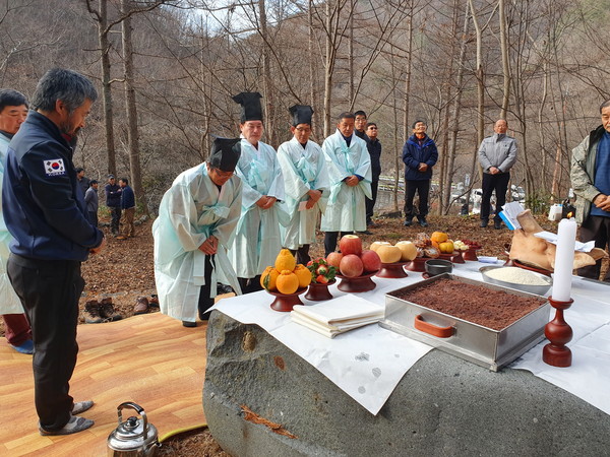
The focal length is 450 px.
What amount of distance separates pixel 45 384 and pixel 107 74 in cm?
1044

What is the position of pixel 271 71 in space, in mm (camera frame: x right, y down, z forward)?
(-901, -4284, 12383)

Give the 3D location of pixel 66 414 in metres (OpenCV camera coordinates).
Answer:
(-1.31, 1.02, 2.49)

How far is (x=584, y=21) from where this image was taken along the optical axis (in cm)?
884

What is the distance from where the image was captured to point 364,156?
6660 millimetres

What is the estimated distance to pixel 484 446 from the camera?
139 centimetres

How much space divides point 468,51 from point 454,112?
186cm

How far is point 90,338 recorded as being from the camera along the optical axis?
12.7 feet

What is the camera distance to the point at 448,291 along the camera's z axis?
202cm

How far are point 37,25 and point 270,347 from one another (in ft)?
82.5

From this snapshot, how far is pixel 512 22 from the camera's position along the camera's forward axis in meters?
9.71

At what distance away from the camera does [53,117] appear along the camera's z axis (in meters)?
2.29

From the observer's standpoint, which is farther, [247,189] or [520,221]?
[247,189]

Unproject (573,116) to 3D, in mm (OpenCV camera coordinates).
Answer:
(7866, -3286, 13281)

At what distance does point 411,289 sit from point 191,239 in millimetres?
2219

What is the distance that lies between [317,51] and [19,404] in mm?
10154

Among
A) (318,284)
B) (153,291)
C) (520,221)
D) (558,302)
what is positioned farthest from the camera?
(153,291)

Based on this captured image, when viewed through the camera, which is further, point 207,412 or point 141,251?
point 141,251

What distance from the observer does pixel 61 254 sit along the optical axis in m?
2.31

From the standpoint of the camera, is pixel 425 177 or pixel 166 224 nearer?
pixel 166 224

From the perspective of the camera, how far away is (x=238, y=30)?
840cm

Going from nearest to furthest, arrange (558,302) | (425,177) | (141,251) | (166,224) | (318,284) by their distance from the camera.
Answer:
(558,302) → (318,284) → (166,224) → (425,177) → (141,251)

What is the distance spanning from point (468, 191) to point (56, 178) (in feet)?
42.9
